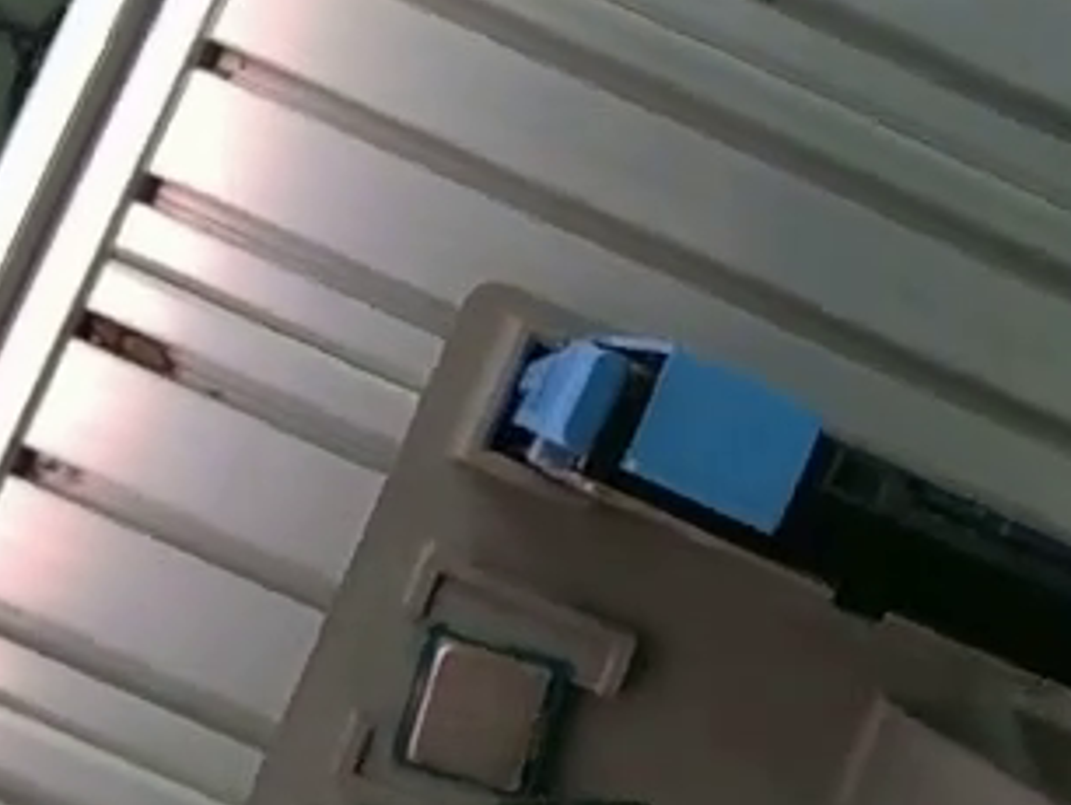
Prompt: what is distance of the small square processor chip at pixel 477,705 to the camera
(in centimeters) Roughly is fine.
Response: The depth is 35 centimeters.

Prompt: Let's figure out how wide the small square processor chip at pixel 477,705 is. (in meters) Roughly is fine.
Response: 0.03 meters

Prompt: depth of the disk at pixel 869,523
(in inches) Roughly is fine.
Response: Roughly 9 inches from the viewpoint.

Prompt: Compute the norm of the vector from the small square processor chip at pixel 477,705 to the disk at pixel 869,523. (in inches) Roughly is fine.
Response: Straight line: 6 inches.

